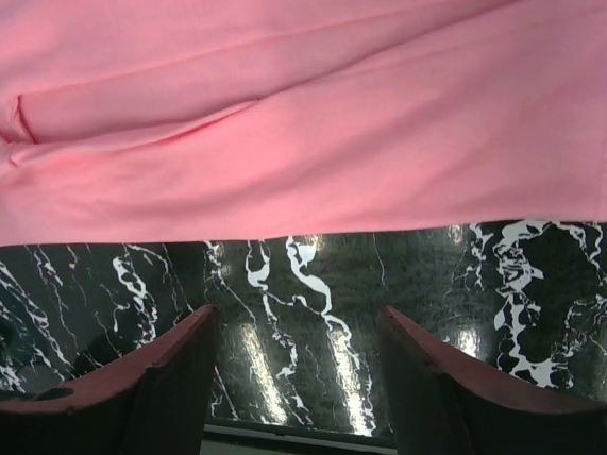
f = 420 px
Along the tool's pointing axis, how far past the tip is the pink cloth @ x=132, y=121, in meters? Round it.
About 0.17 m.
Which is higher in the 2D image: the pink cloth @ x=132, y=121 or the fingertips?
The pink cloth @ x=132, y=121 is higher in the 2D image.
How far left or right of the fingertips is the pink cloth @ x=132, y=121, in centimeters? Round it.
For the pink cloth @ x=132, y=121: 11 cm left.
